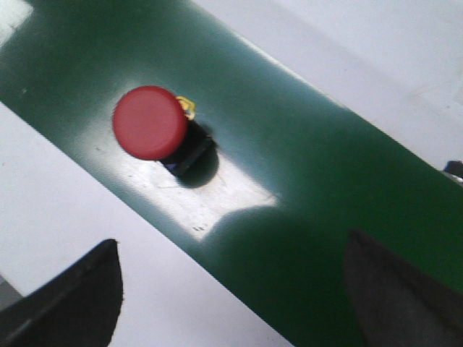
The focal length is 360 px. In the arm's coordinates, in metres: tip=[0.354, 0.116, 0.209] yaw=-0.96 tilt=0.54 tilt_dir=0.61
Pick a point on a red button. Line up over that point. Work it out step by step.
Red button: at (150, 121)
Going straight down, the gripper lands at: (238, 247)
Offset right in the image ≈ -0.039 m
Offset up in the image ≈ 0.061 m
Image right, in the arm's axes = (cos(yaw), sin(yaw)) = (cos(-0.96), sin(-0.96)) = (0.574, -0.819)
Image up, in the arm's axes = (-sin(yaw), cos(yaw)) = (0.819, 0.574)
Move = offset right * image right + offset up * image up = -0.039 * (0.574, -0.819) + 0.061 * (0.819, 0.574) = (0.028, 0.067) m
Target = tip + move = (0.354, 0.116) + (0.028, 0.067) = (0.382, 0.183) m
Length of the move = sqrt(0.028^2 + 0.067^2) = 0.073 m
Lined up to begin with (within 0.02 m)? 0.073 >= 0.02, so no
